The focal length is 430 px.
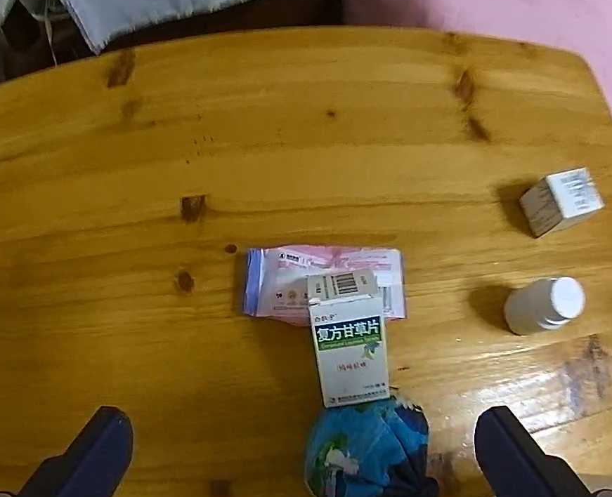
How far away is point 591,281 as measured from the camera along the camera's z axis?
26.7 centimetres

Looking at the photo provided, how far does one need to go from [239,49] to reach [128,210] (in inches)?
5.99

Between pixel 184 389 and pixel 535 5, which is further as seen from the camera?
pixel 535 5

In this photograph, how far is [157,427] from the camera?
22.7 centimetres

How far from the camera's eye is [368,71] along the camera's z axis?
1.009ft

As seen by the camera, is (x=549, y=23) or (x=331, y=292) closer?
(x=331, y=292)

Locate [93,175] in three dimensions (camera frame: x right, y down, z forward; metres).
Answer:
(-0.148, -0.054, 0.273)

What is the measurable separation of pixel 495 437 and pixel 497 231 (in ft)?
0.678

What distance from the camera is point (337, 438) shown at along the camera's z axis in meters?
0.200

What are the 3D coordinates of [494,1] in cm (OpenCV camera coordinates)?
(26.5, -35.8, 49.8)

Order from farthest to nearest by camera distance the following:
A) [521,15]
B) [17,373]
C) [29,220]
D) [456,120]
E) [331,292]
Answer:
[521,15], [456,120], [29,220], [17,373], [331,292]

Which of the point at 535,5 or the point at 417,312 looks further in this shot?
the point at 535,5

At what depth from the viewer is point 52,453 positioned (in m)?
0.217

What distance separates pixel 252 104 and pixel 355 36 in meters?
0.107

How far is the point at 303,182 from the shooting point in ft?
0.906

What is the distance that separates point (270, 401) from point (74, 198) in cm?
19.0

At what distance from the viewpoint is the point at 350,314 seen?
19.3 cm

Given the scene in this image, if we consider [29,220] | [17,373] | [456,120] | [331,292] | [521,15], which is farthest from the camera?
[521,15]

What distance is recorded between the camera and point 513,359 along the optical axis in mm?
248

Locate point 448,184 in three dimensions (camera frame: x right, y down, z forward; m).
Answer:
(0.097, -0.045, 0.281)

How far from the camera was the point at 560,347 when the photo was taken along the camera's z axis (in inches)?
9.88

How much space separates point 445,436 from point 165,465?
0.169 m

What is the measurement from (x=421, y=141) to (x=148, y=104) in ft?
0.650
